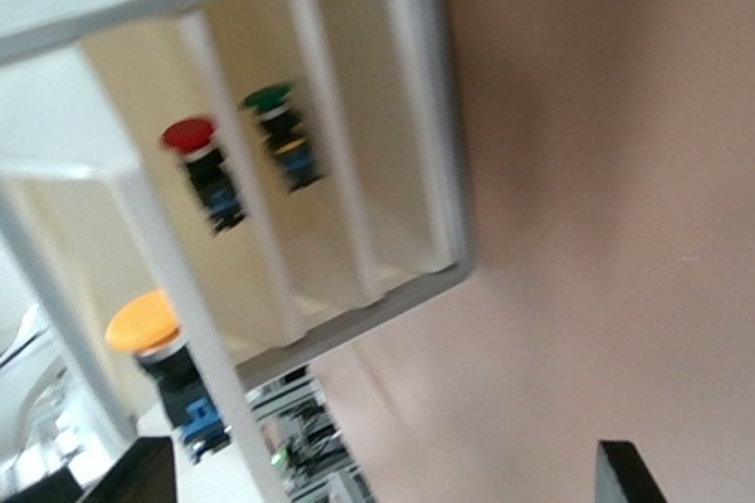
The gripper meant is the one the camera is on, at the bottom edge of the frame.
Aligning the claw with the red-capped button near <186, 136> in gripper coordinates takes 15.0 cm to the left and 8.3 cm up.
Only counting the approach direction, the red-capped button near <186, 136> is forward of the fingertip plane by 31.0 cm.
